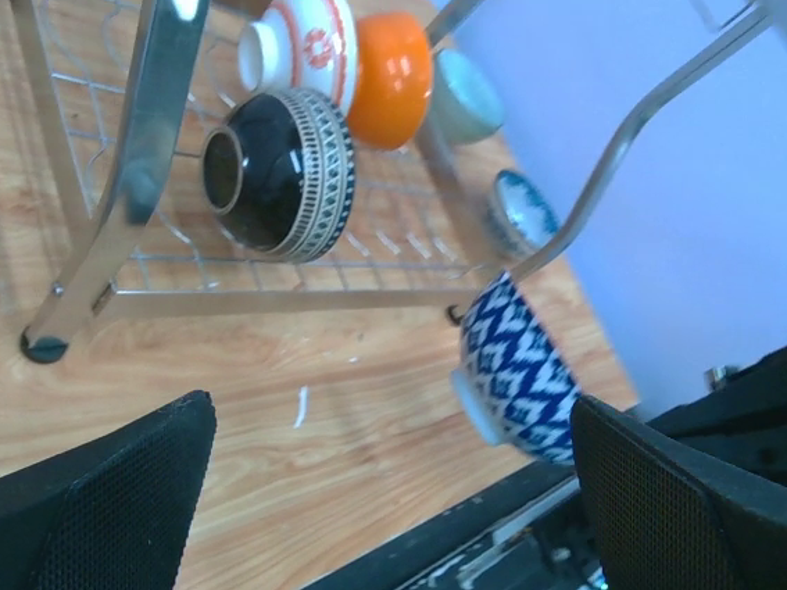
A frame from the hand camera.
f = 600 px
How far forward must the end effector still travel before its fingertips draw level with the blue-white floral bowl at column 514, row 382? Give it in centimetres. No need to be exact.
About 8 centimetres.
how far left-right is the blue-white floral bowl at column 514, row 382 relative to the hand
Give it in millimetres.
57 millimetres right.
